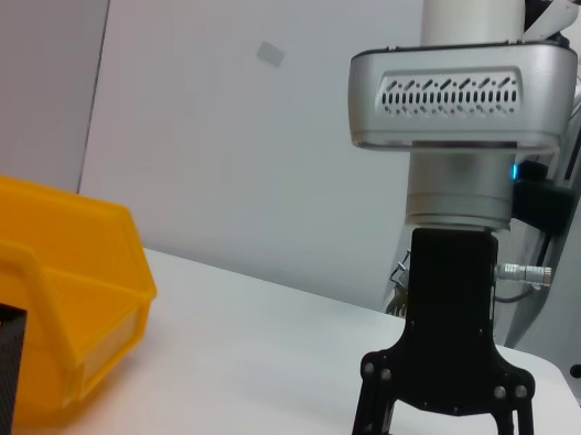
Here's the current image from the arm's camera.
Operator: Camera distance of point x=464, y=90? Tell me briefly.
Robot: Roughly 12.1 inches.
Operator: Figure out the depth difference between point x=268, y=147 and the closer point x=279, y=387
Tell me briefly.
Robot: The gap is 10.2 inches.
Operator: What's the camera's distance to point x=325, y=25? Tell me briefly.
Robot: Looks like 30.3 inches.
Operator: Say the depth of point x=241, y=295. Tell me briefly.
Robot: Somewhere near 28.9 inches.
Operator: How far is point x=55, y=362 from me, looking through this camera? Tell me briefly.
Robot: I'd estimate 15.5 inches.
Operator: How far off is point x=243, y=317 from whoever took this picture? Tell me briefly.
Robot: 26.4 inches from the camera.
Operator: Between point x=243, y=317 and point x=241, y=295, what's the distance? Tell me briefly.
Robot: 2.6 inches
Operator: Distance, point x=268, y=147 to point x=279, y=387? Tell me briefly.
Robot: Around 13.4 inches, point to point.
